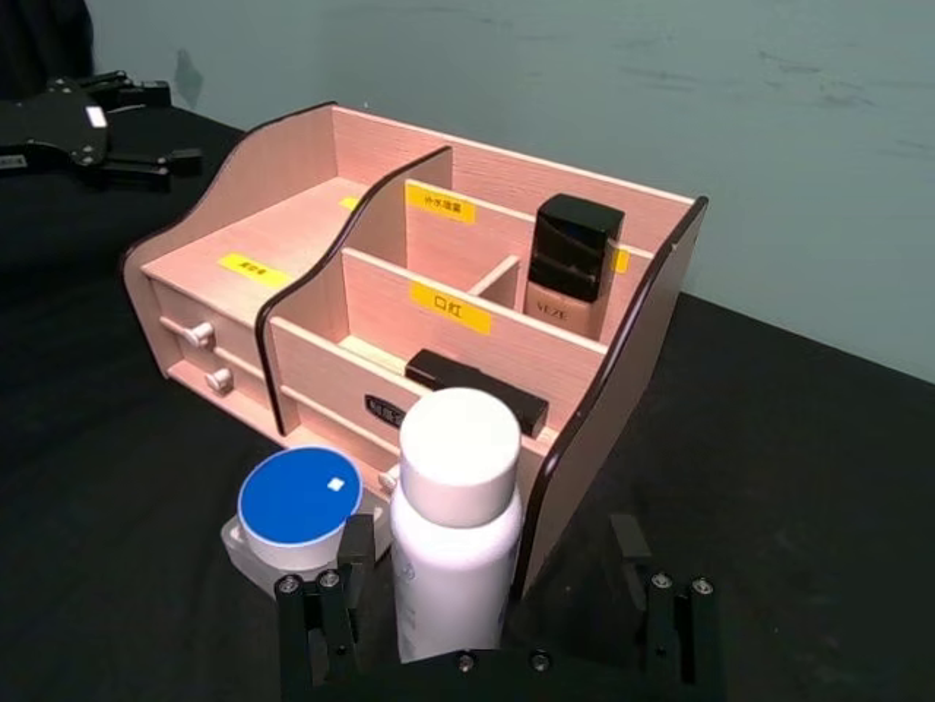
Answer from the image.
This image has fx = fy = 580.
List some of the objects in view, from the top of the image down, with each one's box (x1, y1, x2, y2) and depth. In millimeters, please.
- wooden desktop organizer: [123, 104, 707, 594], 319 mm
- foundation bottle black cap: [529, 193, 624, 303], 270 mm
- white bottle: [390, 388, 523, 663], 163 mm
- white jar blue lid: [238, 448, 364, 570], 247 mm
- clear plastic tray: [221, 491, 392, 597], 253 mm

